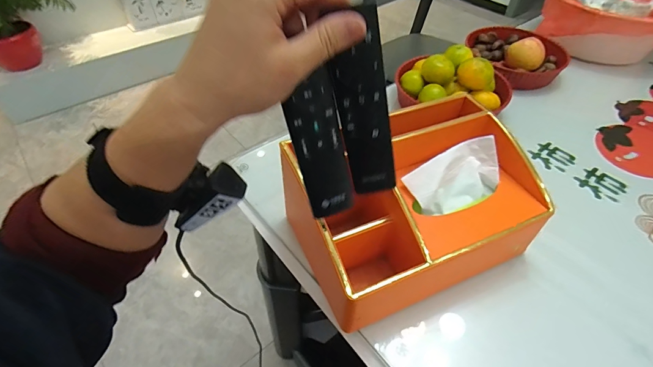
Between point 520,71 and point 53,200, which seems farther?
point 520,71

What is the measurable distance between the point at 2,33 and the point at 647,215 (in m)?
2.171

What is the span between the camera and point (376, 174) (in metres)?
0.304

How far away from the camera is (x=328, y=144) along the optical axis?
279 millimetres

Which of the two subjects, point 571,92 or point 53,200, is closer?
point 53,200

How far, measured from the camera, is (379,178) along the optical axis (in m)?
0.307

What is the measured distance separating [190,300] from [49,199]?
39.32 inches

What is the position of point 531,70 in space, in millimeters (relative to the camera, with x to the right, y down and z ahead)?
(424, -233, 741)

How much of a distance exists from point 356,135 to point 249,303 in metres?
0.945

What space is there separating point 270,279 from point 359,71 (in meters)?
0.537

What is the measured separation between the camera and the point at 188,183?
0.274 m

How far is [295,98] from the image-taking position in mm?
252

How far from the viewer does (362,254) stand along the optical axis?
1.375ft

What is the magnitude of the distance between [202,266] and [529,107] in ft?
3.553

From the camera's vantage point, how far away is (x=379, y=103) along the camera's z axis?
0.877ft

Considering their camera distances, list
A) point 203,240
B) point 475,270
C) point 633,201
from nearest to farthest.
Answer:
point 475,270 < point 633,201 < point 203,240

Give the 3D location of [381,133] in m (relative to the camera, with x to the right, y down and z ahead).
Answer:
(0.043, -0.039, 0.283)

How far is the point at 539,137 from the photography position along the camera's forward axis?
630 mm

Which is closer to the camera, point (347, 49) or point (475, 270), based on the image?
point (347, 49)

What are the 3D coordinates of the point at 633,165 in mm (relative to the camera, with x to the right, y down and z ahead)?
(500, -29, 583)

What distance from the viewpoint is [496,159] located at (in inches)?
17.17

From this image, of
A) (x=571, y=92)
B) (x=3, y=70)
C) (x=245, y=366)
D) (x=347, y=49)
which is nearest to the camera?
(x=347, y=49)

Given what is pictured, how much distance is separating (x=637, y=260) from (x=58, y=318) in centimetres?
65.5
